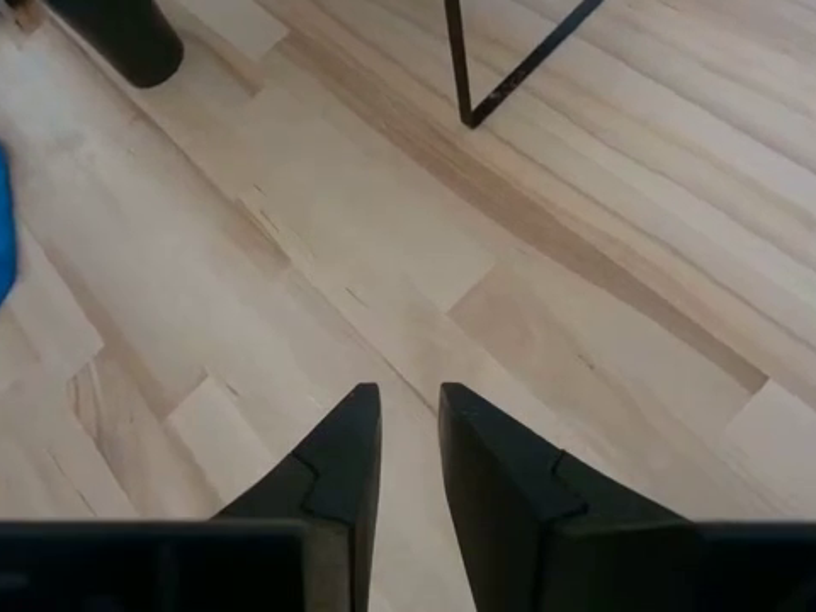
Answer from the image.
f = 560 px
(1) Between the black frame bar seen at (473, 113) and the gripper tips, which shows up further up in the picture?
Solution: In the picture, the black frame bar seen at (473, 113) appears further up.
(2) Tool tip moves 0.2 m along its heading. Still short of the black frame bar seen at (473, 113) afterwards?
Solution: yes
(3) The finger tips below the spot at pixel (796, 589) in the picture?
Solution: No.
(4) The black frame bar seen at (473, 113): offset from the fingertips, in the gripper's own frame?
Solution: Move the gripper 0.06 m to the right, 0.05 m up and 0.32 m forward.
